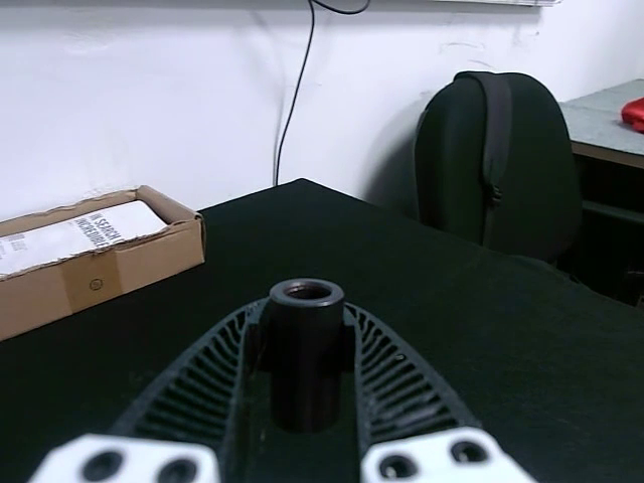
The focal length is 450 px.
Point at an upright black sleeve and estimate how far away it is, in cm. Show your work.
Location: (304, 352)
Endpoints: (302, 278), (302, 432)
Apparent span = 432 - 278 = 154 px
Physical span ~ 4.2 cm
Depth = focal length * physical span / apparent span = 450 * 4.2 / 154 = 12.3 cm
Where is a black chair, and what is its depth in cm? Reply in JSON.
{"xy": [498, 160], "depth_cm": 70.8}
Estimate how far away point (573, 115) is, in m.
1.05
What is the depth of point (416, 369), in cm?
10.0
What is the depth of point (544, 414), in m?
0.29
